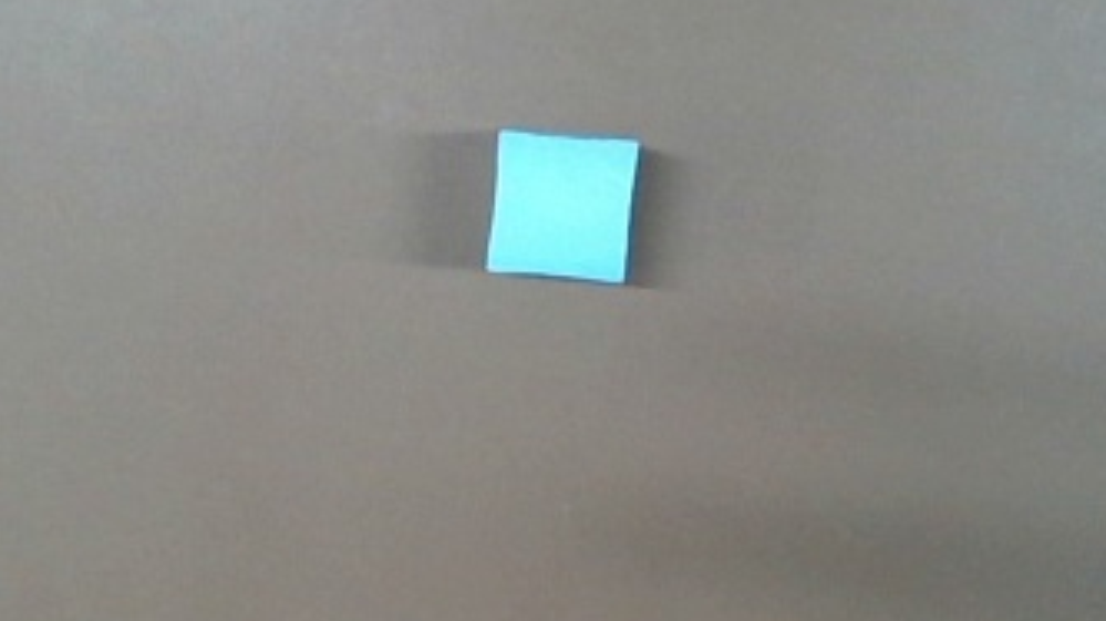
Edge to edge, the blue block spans 6 cm.
